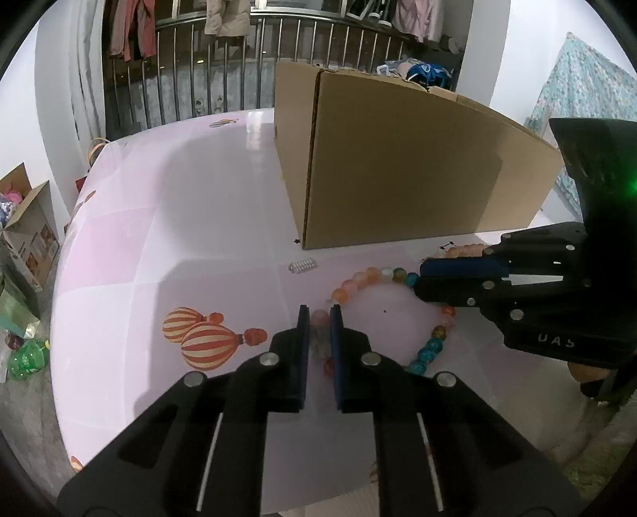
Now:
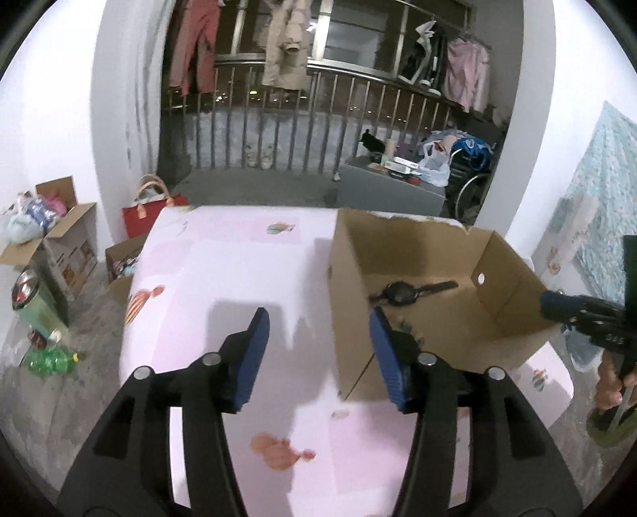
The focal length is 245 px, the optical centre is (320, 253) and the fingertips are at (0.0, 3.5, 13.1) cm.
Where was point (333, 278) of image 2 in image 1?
[278, 135]
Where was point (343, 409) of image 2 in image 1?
[303, 260]
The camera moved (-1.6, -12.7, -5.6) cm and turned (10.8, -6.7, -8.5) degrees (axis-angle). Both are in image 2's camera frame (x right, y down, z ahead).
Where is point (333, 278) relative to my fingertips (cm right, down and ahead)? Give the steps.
Same point in image 1: (278, 135)
Lens distortion: too large to triangulate
Depth ≈ 32.0 cm
Right of the camera = (x - centre x) × depth / focal length = (333 - 320) × 32.0 / 245 = 1.7 cm
Down from the camera = (y - centre y) × depth / focal length = (278 - 253) × 32.0 / 245 = 3.3 cm
Offset = (right, down, depth) - fingertips = (1.7, 3.3, 32.0) - (0.0, 3.5, 13.1) = (1.7, -0.2, 18.9) cm
Between the fingers? no
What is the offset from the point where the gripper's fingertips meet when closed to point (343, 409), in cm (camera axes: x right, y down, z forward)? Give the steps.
Same point in image 1: (303, 260)
Lens distortion: too large to triangulate
Depth ≈ 21.4 cm
Right of the camera ≈ 2.4 cm
Down from the camera ≈ 16.0 cm
Offset = (right, down, depth) - fingertips = (2.4, 16.0, 21.4) - (0.0, 3.5, 13.1) = (2.4, 12.5, 8.3) cm
Between the fingers? no
